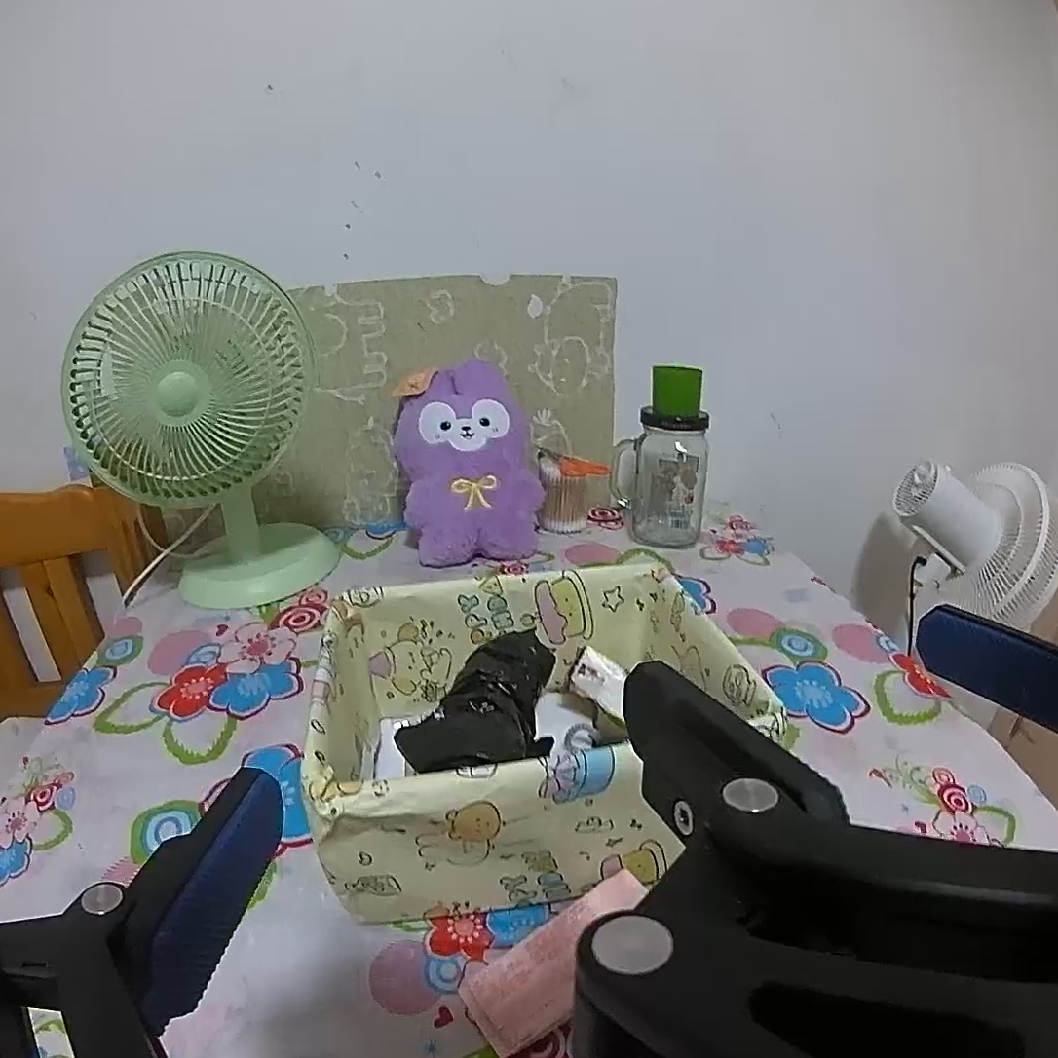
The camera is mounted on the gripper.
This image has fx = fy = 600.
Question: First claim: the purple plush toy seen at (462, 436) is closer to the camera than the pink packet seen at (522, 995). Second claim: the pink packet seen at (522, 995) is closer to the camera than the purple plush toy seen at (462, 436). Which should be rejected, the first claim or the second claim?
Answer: the first claim

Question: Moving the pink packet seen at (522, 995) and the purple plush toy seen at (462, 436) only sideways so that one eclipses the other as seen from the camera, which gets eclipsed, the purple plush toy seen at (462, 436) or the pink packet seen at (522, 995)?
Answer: the purple plush toy

